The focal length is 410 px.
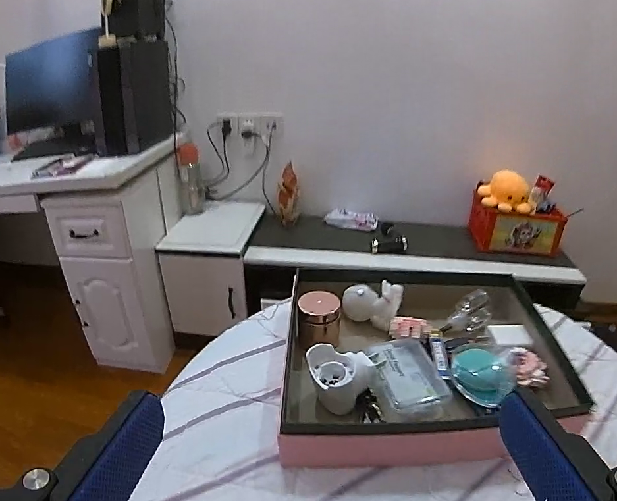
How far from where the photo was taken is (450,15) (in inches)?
46.82

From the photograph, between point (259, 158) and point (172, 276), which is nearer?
point (172, 276)

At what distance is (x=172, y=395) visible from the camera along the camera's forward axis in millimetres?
374

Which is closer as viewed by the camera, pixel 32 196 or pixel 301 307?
pixel 301 307

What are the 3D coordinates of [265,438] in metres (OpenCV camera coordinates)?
(-0.040, 0.166, 0.330)

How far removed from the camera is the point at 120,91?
1.10m

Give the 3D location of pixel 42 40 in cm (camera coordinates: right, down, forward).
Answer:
(-117.1, -93.5, 132.0)

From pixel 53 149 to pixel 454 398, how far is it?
1.59 metres

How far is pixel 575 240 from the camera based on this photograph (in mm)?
1502

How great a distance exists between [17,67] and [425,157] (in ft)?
5.58

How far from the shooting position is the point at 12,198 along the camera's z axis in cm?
104.7

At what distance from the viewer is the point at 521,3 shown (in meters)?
1.12

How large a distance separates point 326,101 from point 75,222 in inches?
36.77

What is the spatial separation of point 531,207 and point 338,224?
71.2cm

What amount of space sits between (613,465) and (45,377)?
5.483 ft

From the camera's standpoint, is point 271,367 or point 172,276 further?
point 172,276

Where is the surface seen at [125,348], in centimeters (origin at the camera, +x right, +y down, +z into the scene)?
(-65.0, 33.6, 130.1)

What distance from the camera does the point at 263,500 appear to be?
273 mm

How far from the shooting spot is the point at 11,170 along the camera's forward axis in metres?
1.20

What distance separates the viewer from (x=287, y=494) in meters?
0.28

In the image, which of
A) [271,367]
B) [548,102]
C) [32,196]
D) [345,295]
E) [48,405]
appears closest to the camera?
[271,367]

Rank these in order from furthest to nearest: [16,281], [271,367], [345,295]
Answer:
[16,281] > [345,295] > [271,367]

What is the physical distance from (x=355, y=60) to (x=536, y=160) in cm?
78.8
